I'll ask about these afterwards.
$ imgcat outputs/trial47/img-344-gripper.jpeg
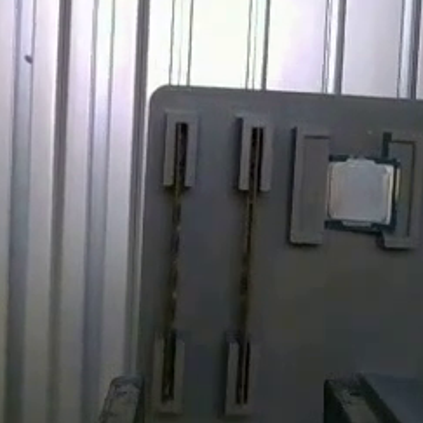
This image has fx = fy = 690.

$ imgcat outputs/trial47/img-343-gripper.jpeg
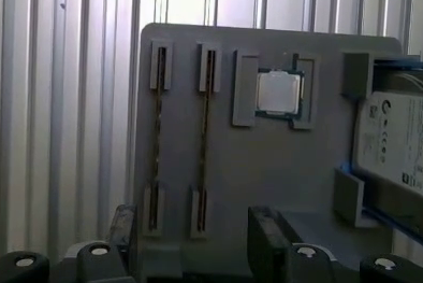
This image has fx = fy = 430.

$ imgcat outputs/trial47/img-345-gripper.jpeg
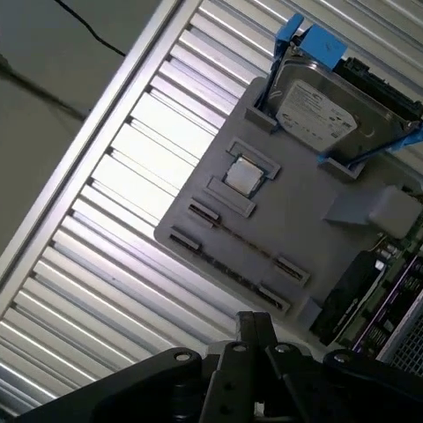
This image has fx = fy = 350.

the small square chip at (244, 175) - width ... 3 centimetres
